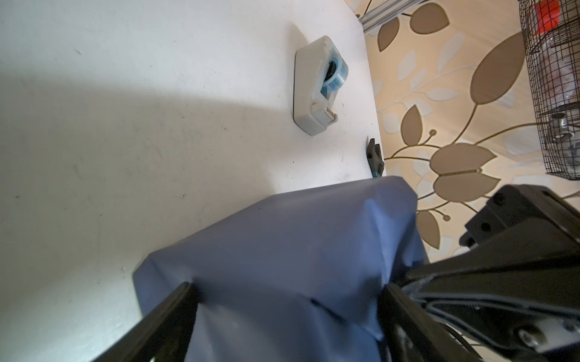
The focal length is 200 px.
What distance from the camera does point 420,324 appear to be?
67mm

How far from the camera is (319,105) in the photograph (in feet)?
0.846

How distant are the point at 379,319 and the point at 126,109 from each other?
18.2cm

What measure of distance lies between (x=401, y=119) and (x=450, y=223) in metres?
0.320

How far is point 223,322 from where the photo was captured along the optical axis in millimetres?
88

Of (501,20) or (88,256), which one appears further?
(501,20)

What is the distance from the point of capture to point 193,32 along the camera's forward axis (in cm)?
17.5

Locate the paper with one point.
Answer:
(282,244)

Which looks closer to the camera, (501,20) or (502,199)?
(502,199)

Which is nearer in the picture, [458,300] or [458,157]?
[458,300]

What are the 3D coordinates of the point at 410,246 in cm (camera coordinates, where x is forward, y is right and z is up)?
(12.2, 7.3, -3.7)

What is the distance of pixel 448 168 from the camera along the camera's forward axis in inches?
22.46

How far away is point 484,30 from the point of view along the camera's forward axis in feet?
1.628

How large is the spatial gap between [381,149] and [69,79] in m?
0.648

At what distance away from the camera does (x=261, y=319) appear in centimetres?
7.8

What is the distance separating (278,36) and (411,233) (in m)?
0.272

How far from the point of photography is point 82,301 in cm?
10.8

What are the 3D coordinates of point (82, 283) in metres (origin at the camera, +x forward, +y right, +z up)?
(0.109, -0.113, -0.052)
